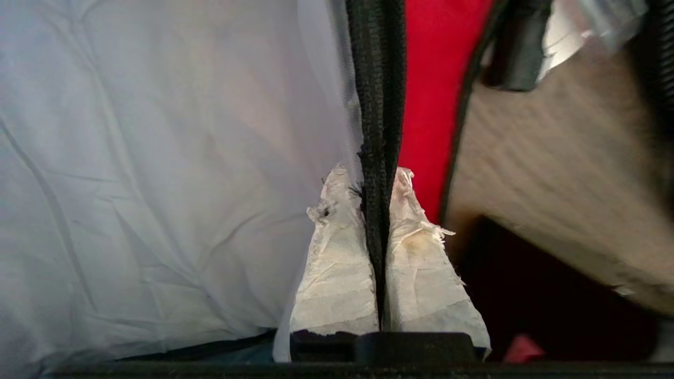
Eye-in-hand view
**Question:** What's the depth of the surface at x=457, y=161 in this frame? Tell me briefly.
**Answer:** In this image, the depth of the surface at x=457, y=161 is roughly 9.5 inches.

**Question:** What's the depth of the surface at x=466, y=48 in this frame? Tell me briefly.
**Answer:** In this image, the depth of the surface at x=466, y=48 is roughly 8.7 inches.

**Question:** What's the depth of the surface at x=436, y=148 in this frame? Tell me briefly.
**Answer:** In this image, the depth of the surface at x=436, y=148 is roughly 9.5 inches.

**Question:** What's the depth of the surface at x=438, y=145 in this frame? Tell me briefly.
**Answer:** In this image, the depth of the surface at x=438, y=145 is roughly 9.5 inches.

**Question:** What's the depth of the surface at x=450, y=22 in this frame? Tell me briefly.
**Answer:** In this image, the depth of the surface at x=450, y=22 is roughly 8.4 inches.

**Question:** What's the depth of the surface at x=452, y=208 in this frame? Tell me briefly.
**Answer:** In this image, the depth of the surface at x=452, y=208 is roughly 10.1 inches.

